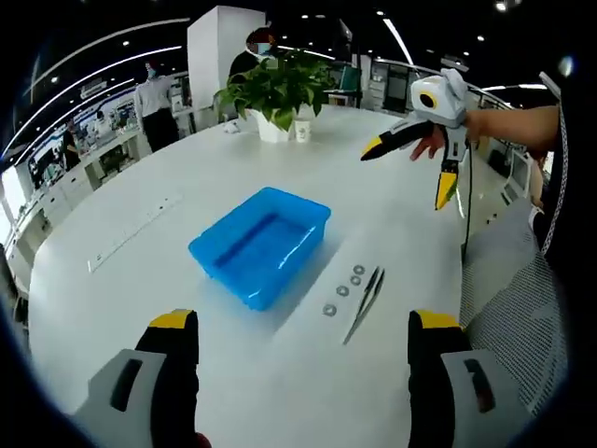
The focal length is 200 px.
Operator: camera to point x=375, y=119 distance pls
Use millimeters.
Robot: 1118 millimeters.
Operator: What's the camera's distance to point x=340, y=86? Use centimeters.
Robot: Roughly 132.8 centimeters from the viewpoint.
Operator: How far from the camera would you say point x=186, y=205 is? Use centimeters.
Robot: Around 37.5 centimeters.
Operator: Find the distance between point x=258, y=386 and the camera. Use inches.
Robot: 5.8 inches or so.
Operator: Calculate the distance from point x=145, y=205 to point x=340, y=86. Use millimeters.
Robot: 1628 millimeters or so.
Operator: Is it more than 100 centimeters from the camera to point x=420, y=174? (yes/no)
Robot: No
